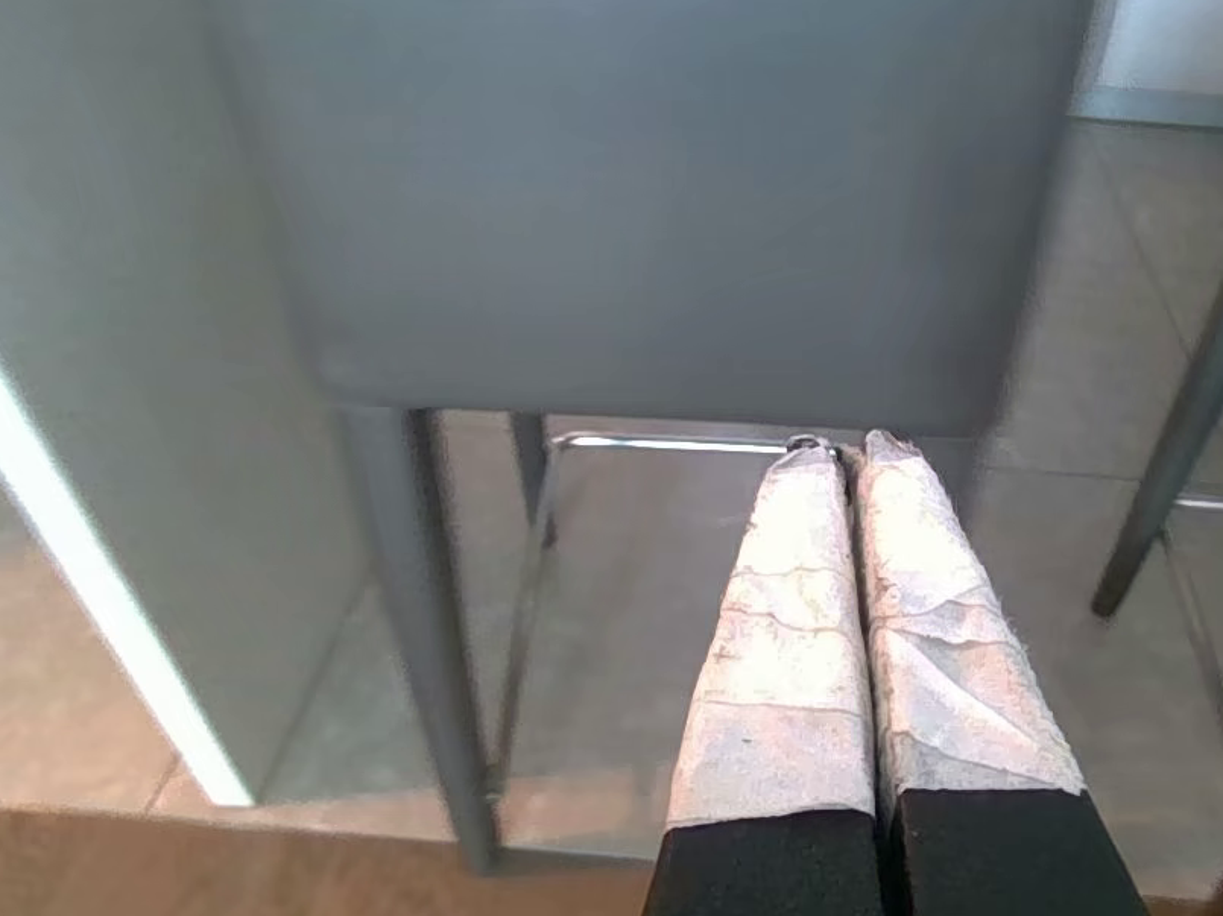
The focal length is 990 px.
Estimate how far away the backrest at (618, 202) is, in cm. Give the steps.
Real size ≈ 33.5 cm
Edge pixels: (278, 202), (1044, 202)
Size in pixels = 1044 − 278 = 766 px
Distance from the camera = focal length × real size / size in pixels = 990 × 33.5 / 766 = 43.3 cm
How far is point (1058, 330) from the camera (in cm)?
155.6
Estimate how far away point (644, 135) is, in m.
0.405
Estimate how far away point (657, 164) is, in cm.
41.3
